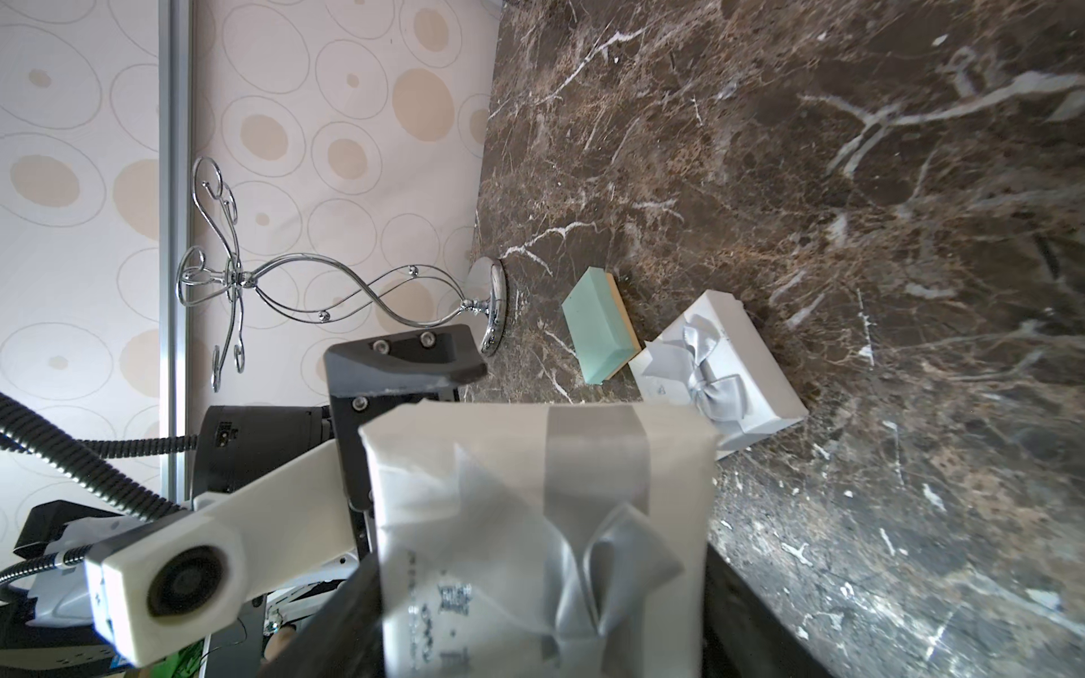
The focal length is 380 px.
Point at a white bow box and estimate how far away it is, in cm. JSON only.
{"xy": [540, 514], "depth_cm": 7.3}
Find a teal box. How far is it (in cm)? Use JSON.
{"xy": [600, 328], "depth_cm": 30.6}
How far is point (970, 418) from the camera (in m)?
0.149
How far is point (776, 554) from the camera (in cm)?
20.9
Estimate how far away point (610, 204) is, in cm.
35.3
